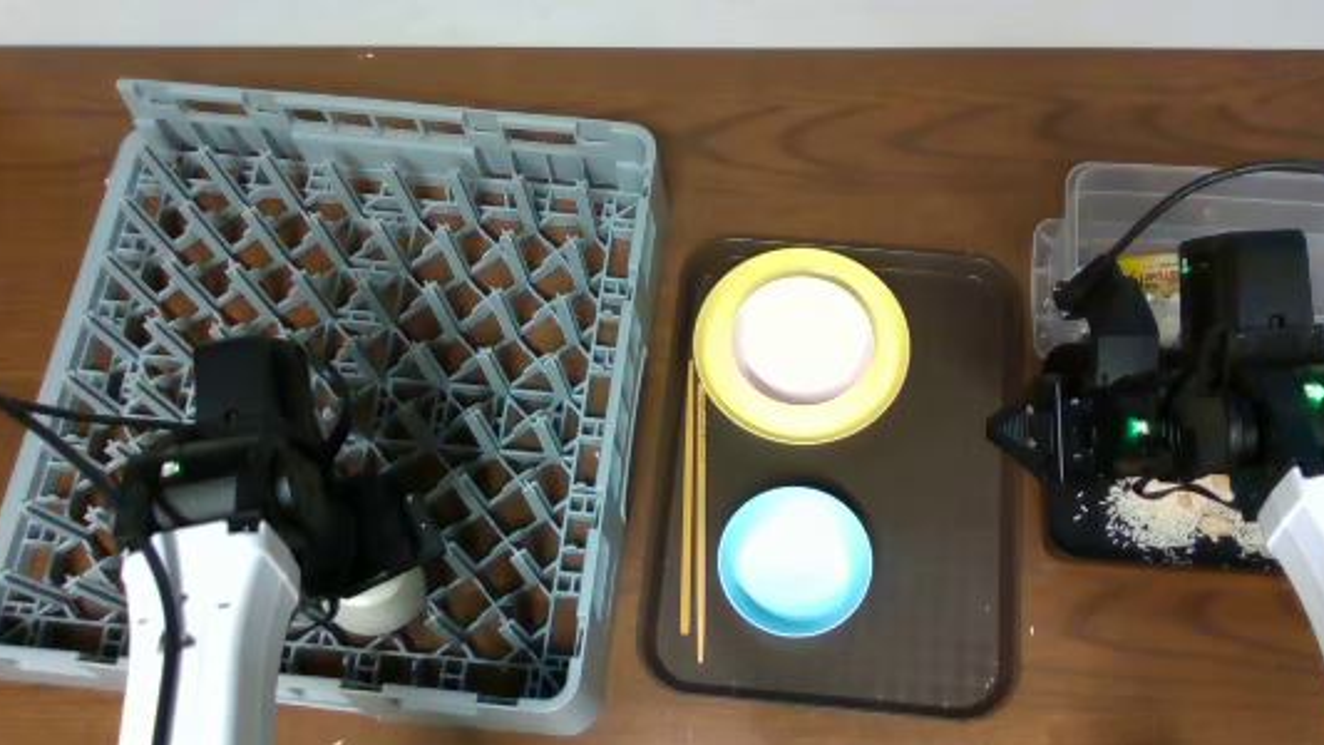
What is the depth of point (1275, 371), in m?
0.53
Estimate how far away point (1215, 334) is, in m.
0.59
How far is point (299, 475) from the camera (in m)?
0.56
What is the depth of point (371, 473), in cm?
71.2
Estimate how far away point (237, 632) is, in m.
0.48
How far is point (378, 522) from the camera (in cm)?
70.5
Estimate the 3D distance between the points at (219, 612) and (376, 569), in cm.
21.8
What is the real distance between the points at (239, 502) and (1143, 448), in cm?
47.4
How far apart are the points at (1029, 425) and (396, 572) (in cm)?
42.7
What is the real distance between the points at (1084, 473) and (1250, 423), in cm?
15.2
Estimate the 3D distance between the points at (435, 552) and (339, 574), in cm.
6.5
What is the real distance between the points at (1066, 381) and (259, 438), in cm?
44.0
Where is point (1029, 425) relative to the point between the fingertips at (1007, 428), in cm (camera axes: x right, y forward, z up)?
1.5, -0.1, 0.2
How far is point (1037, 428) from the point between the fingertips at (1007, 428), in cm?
1.9
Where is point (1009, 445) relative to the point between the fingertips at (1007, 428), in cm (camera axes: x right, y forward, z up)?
-0.6, -3.0, -1.2
